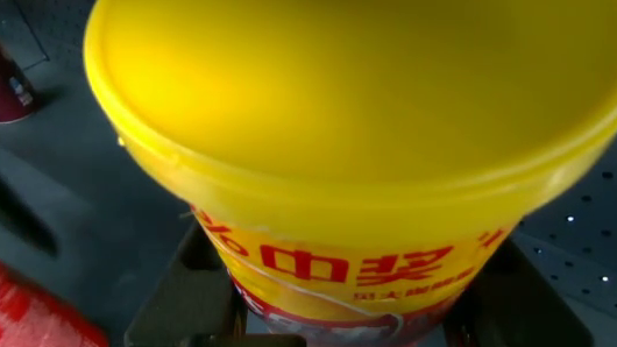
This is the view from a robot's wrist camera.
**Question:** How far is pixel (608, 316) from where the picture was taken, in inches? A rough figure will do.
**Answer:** Approx. 13 inches.

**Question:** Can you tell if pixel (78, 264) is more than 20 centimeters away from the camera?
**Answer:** Yes.

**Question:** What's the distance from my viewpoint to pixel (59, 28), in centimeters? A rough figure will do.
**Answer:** Approx. 52 centimeters.

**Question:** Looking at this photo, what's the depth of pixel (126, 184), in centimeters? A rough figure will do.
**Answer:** Approx. 41 centimeters.

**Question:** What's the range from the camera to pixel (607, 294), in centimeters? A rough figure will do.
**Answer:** Approx. 31 centimeters.

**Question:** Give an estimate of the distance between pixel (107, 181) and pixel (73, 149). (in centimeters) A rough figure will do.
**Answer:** Approx. 8 centimeters.

